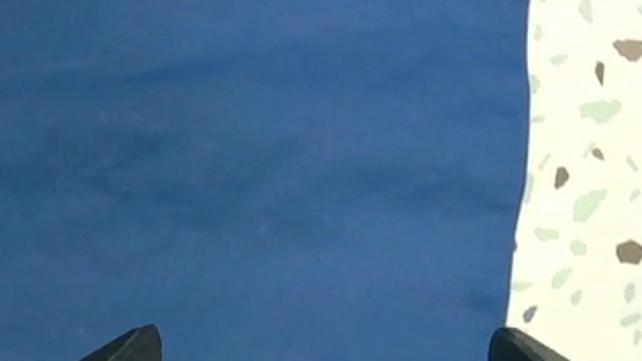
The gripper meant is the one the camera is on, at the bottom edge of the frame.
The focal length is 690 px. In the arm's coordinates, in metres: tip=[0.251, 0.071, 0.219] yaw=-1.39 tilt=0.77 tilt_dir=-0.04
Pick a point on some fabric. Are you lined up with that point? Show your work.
Fabric: pixel (95, 81)
Going straight down, the gripper lands at: (244, 245)
Error right in the picture ≈ -0.067 m
Error up in the picture ≈ 0.077 m
Picture right, in the arm's axes = (cos(yaw), sin(yaw)) = (cos(-1.39), sin(-1.39)) = (0.180, -0.984)
Picture up, in the arm's axes = (-sin(yaw), cos(yaw)) = (0.984, 0.180)
Move = error right * picture right + error up * picture up = -0.067 * (0.180, -0.984) + 0.077 * (0.984, 0.180) = (0.064, 0.080) m
Goal = tip + move = (0.251, 0.071) + (0.064, 0.080) = (0.315, 0.151) m
Distance to move = sqrt(0.064^2 + 0.080^2) = 0.102 m
Lined up (within 0.02 m)? 0.102 >= 0.02, so no
